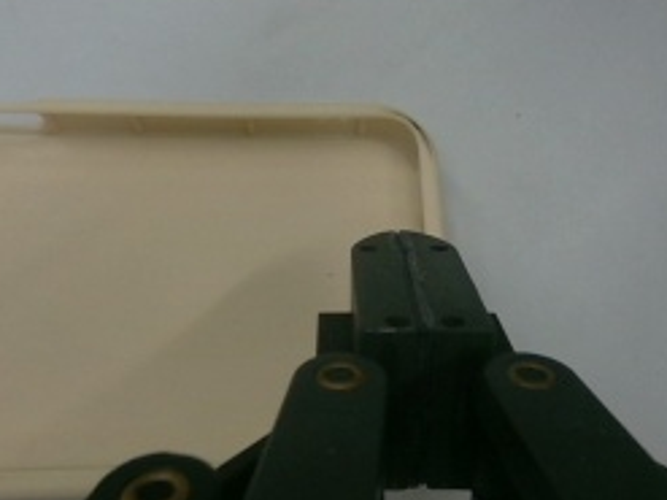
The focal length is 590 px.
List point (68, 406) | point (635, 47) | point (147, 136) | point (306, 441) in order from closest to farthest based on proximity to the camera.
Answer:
point (306, 441) < point (68, 406) < point (147, 136) < point (635, 47)

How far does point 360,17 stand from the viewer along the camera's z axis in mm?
165

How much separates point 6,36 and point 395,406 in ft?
0.478

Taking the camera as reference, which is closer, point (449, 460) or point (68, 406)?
point (449, 460)

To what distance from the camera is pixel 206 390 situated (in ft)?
0.391

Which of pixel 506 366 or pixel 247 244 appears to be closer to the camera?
pixel 506 366

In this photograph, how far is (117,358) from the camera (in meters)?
0.121

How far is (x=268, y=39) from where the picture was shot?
0.525 ft

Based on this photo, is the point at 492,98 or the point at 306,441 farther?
the point at 492,98

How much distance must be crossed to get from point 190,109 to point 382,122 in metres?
0.046

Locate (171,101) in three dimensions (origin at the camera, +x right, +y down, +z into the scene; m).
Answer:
(-0.041, -0.038, 0.149)

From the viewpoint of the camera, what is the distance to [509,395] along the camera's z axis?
0.066m

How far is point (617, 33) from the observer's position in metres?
0.168

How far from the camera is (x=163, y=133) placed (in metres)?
0.142

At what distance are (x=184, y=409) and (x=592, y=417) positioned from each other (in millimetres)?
81

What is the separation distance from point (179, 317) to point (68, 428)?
2.9cm

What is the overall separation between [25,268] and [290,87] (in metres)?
0.076

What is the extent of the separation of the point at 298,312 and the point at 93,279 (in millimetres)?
45

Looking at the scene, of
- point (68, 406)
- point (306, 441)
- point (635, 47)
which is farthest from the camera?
point (635, 47)

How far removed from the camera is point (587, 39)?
167 mm

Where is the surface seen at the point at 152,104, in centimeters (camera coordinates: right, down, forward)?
(-4.3, -3.5, 14.0)

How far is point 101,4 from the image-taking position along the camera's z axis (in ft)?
0.533

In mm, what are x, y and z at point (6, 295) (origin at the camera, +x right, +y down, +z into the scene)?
(-69, 10, 125)
